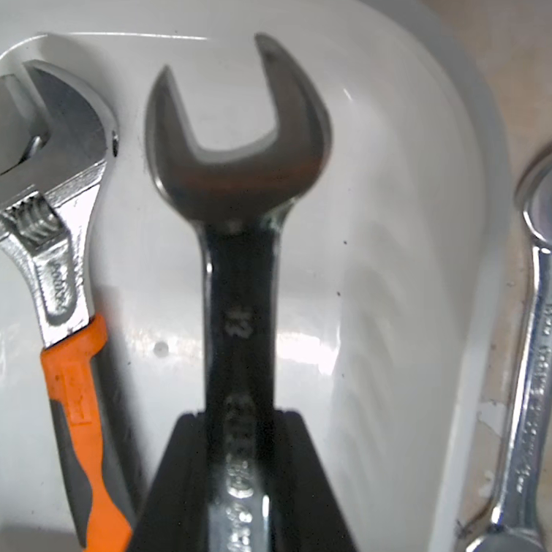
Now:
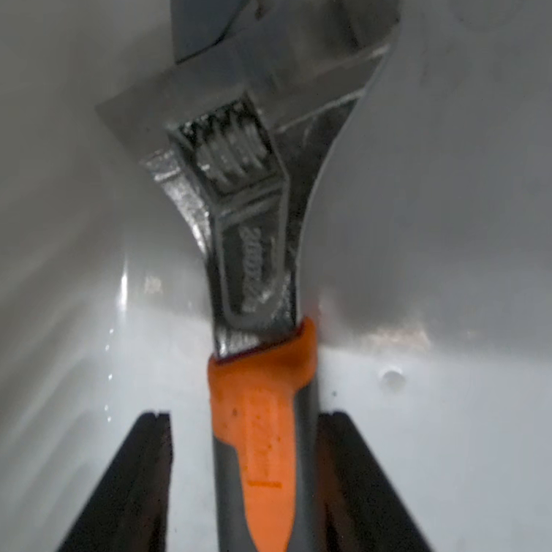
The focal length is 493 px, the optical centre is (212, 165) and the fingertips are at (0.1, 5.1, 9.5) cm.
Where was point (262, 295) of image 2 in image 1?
[65, 303]
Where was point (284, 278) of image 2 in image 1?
[77, 293]
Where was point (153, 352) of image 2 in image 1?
[6, 358]
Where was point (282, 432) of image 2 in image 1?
[87, 386]
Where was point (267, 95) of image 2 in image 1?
[50, 189]
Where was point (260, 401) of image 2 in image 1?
[72, 368]
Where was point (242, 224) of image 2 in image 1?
[49, 263]
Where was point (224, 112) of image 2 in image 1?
[28, 200]
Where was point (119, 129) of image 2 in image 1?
out of view
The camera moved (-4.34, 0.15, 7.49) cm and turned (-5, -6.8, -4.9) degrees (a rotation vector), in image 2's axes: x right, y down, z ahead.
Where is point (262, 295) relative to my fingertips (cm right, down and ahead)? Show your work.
Same point in image 1: (65, 303)
Lens distortion: small
Corrected for the turn = (65, 303) rotated by (5, 6.8, 4.9) degrees = (120, 244)
Disparity in x = 120 - 262 = -142 px
Pixels from centre = 120 - 212 = -92 px
Depth = (focal length * move right - pixels from centre * move ahead) / disparity = (493 * (-4.34) - (-92) * 7.49) / (-142) = (-2139.62 - (-689.08)) / (-142) = -1450.54 / (-142) = 10.2 cm
Right of the camera ≈ 1.0 cm
Down from the camera ≈ 2.5 cm
From the fingertips = (right, down, depth) - fingertips = (1.0, 2.5, 10.2) - (0.1, 5.1, 9.5) = (0.9, -2.6, 0.7) cm
If I closed now, would that point be between the fingertips? no
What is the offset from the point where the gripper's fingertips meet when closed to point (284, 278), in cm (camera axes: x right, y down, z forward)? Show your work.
Same point in image 1: (77, 293)
Lens distortion: small
Corrected for the turn = (77, 293) rotated by (5, 6.8, 4.9) degrees = (132, 236)
Disparity in x = 132 - 284 = -152 px
Pixels from centre = 132 - 212 = -80 px
Depth = (focal length * move right - pixels from centre * move ahead) / disparity = (493 * (-4.34) - (-80) * 7.49) / (-152) = (-2139.62 - (-599.2)) / (-152) = -1540.42 / (-152) = 10.1 cm
Right of the camera = (x - centre x) * depth / focal length = (284 - 212) * 10.1 / 493 = 1.5 cm
Down from the camera = (y - centre y) * depth / focal length = (278 - 165) * 10.1 / 493 = 2.3 cm
From the fingertips = (right, down, depth) - fingertips = (1.5, 2.3, 10.1) - (0.1, 5.1, 9.5) = (1.4, -2.8, 0.6) cm
If I closed now, would that point be between the fingertips? no
